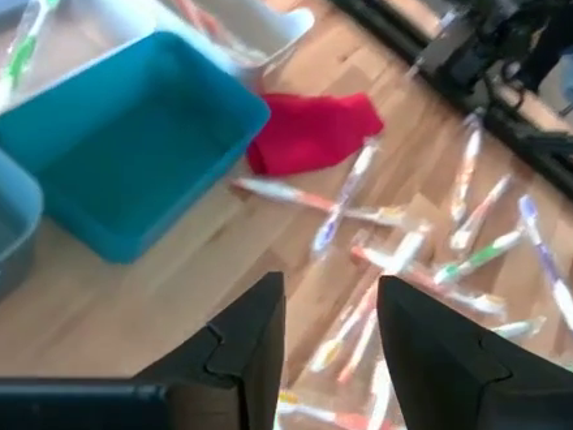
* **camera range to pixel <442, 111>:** 59.0 cm
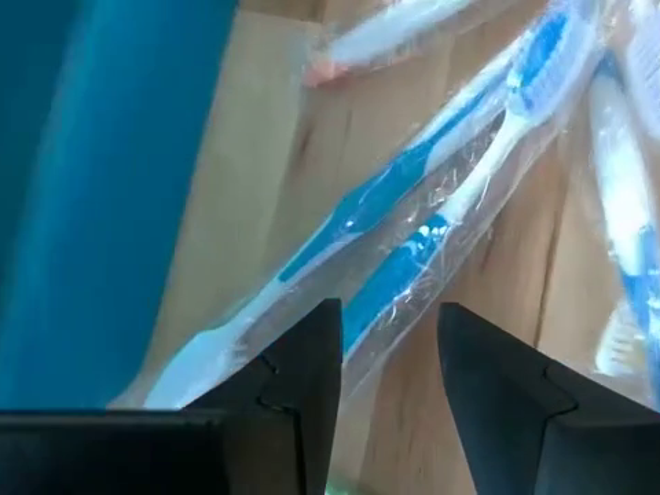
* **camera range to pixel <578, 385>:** 6.4 cm
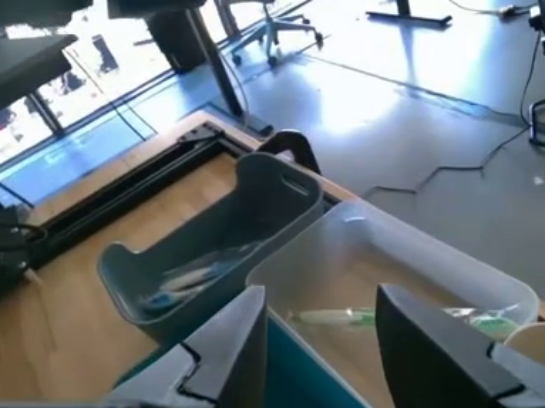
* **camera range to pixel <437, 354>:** 7.1 cm
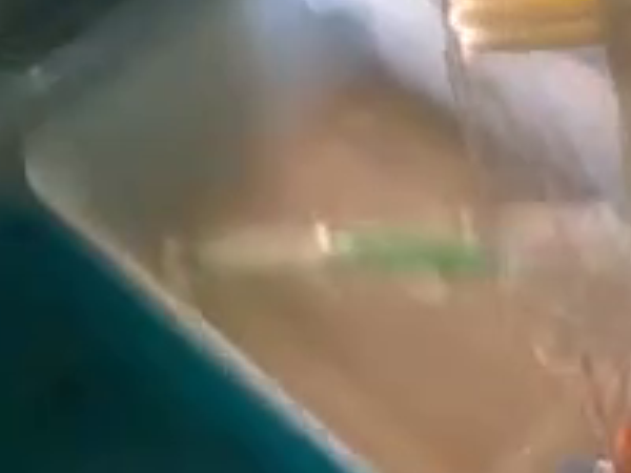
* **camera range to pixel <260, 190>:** 37.8 cm
